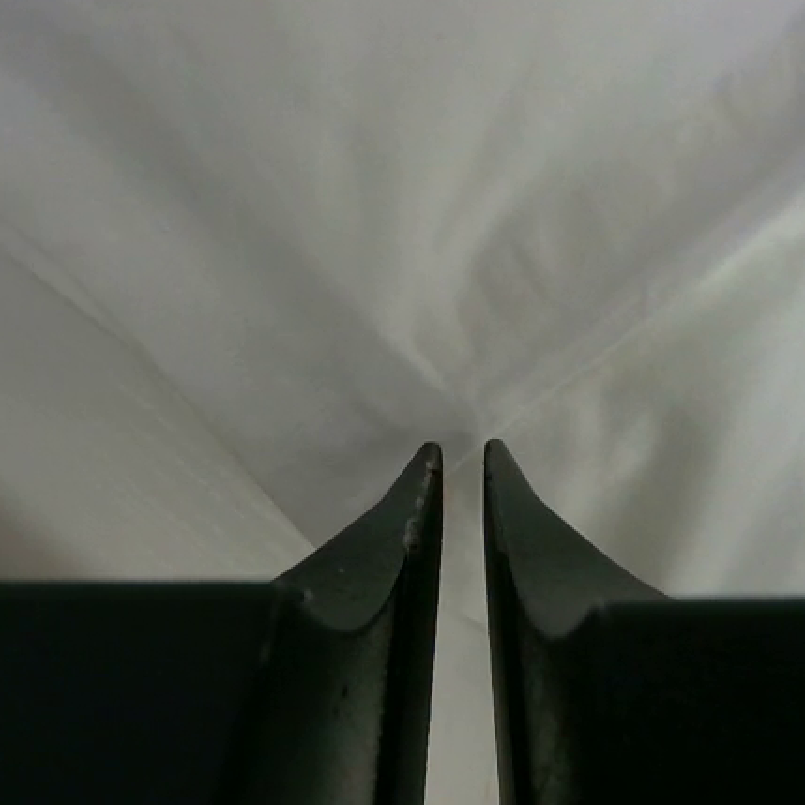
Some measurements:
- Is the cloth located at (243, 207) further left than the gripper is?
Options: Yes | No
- Yes
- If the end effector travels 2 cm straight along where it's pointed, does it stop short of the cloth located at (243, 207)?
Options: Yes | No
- Yes
